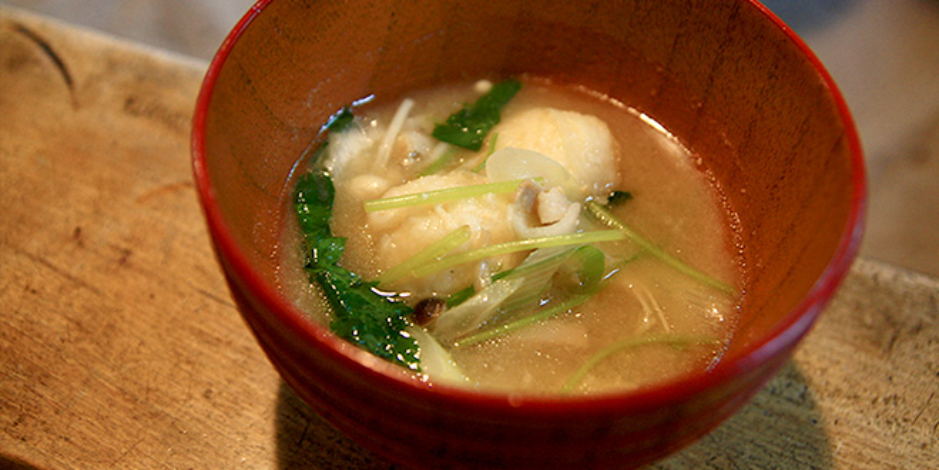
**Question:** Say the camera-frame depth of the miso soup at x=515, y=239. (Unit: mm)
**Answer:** 192 millimeters

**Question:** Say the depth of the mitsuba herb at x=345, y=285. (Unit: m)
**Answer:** 0.187 meters

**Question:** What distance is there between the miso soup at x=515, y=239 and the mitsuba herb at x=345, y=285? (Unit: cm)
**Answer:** 3.2 centimeters

